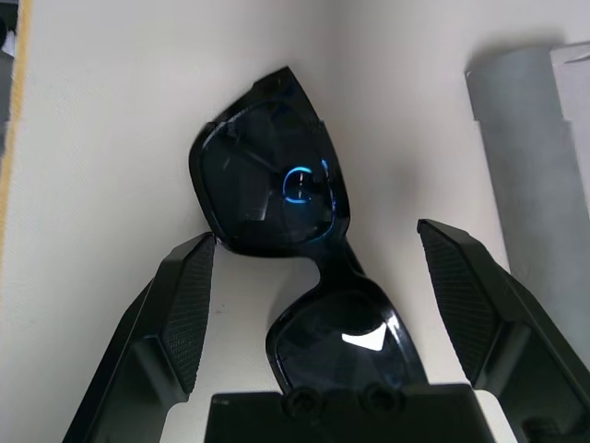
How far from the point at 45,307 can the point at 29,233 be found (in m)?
0.029

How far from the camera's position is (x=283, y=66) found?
0.155 metres

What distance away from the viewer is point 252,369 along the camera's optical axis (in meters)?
0.152

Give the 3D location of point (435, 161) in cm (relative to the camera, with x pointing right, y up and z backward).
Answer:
(6.6, 2.8, -16.8)

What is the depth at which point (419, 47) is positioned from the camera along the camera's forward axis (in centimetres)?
16.7

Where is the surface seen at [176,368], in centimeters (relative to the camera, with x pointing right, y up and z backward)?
(-2.7, -3.5, -8.6)

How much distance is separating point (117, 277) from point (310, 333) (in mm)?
79

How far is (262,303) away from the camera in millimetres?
153

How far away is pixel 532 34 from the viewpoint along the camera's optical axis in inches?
7.02

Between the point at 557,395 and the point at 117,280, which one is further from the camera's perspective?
the point at 117,280

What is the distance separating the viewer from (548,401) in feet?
0.228

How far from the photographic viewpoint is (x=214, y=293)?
5.90 inches

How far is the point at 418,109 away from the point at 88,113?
0.140 meters

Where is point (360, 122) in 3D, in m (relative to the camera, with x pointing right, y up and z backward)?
(0.031, 0.044, -0.162)

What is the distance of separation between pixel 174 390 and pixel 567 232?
0.170 meters

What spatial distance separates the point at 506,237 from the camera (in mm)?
174

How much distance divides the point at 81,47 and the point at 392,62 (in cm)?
13.0

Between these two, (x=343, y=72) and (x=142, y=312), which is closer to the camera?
(x=142, y=312)

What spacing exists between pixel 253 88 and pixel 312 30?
3.9cm

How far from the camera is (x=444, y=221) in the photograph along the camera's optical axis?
0.168m

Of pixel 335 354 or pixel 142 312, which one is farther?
pixel 335 354
